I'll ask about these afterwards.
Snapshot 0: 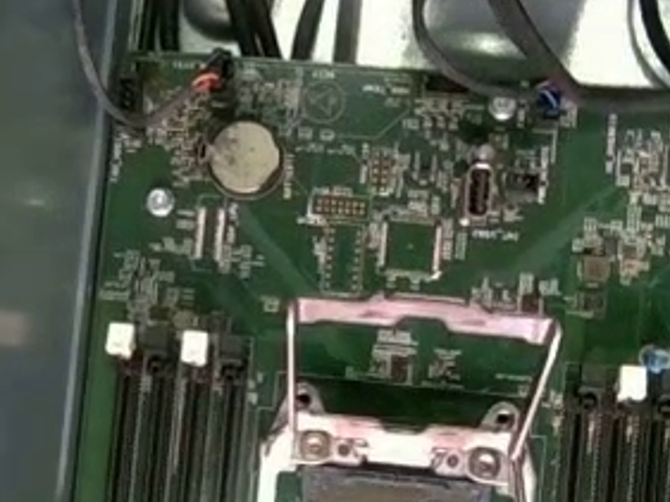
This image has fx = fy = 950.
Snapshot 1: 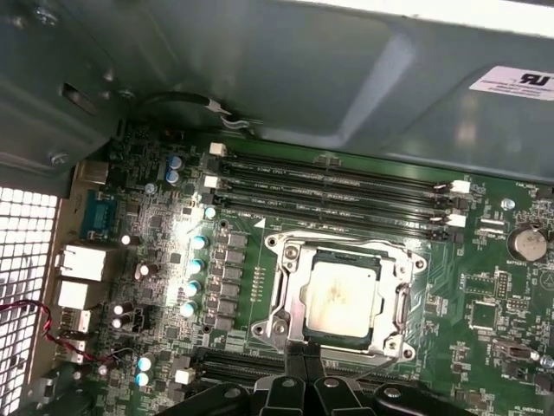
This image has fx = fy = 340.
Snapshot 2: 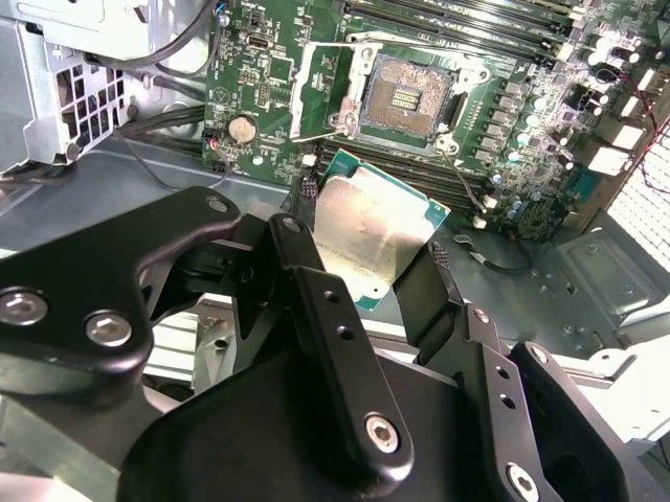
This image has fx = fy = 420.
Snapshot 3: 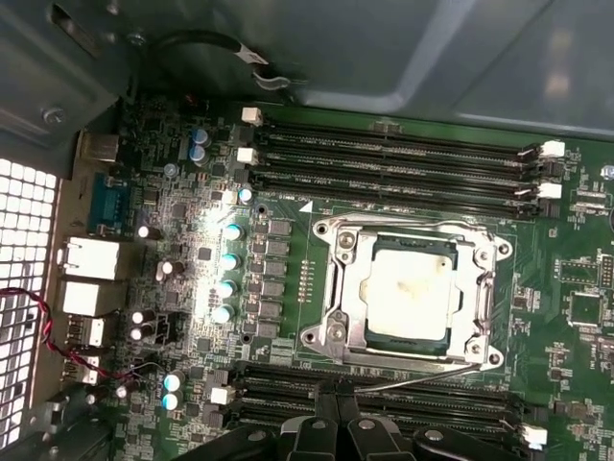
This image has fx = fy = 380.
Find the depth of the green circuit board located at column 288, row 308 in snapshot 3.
About 0.195 m

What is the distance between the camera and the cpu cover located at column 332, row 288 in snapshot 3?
About 0.191 m

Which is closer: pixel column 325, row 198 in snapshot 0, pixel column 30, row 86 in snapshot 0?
Pixel column 30, row 86 in snapshot 0

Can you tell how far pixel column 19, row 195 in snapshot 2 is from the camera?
About 0.259 m

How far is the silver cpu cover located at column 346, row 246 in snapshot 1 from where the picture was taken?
About 0.215 m

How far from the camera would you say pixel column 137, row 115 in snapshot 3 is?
About 0.201 m

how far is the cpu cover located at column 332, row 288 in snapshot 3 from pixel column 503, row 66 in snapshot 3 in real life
About 0.120 m

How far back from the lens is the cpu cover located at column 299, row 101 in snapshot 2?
About 0.302 m

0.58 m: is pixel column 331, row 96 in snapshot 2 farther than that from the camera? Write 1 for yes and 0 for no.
0

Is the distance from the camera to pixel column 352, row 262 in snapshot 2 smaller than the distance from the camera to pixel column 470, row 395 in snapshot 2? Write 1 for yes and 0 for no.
0

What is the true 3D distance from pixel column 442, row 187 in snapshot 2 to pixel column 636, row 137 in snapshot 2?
About 0.134 m

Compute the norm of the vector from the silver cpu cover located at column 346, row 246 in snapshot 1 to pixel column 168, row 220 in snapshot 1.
About 0.114 m

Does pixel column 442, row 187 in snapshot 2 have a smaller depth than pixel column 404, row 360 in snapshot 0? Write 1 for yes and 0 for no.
0

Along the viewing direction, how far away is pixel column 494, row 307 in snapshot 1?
About 0.215 m

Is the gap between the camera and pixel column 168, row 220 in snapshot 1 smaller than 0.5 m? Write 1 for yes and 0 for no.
1

